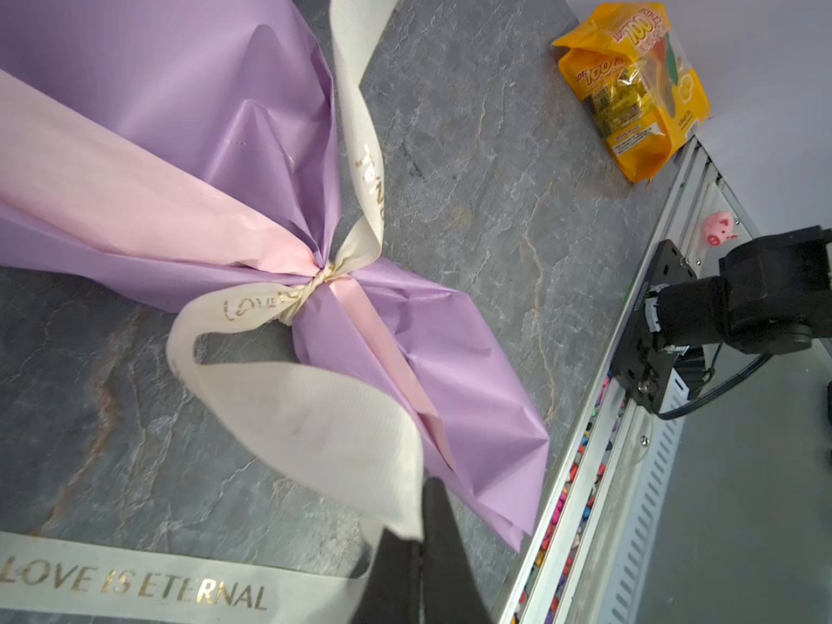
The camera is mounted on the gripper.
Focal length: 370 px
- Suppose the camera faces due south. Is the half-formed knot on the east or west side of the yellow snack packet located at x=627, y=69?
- east
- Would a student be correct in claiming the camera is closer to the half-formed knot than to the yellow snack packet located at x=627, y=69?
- yes
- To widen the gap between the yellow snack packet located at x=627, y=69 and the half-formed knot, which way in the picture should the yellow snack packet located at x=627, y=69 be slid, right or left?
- right
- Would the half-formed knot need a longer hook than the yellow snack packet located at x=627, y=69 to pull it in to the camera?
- no
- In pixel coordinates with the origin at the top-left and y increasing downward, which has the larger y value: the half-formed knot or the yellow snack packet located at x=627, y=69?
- the half-formed knot
